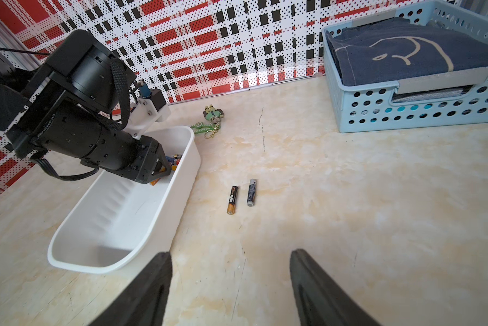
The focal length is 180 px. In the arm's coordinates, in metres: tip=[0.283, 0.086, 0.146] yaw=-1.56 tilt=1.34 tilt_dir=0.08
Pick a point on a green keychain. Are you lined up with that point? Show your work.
Green keychain: at (213, 114)
Where the gripper would land if it went straight down: (266, 325)
Offset right in the image ≈ -0.070 m
Offset up in the image ≈ 0.382 m
Image right, in the arm's axes = (cos(yaw), sin(yaw)) = (cos(-1.56), sin(-1.56)) = (0.011, -1.000)
Image up, in the arm's axes = (-sin(yaw), cos(yaw)) = (1.000, 0.011)
Move = offset right × image right + offset up × image up = -0.070 × (0.011, -1.000) + 0.382 × (1.000, 0.011) = (0.381, 0.074) m
Target = tip + move = (0.283, 0.086) + (0.381, 0.074) = (0.664, 0.160) m
Length of the move = √(0.381² + 0.074²) = 0.388 m
Lined up (within 0.02 m)? 0.388 ≥ 0.02, so no
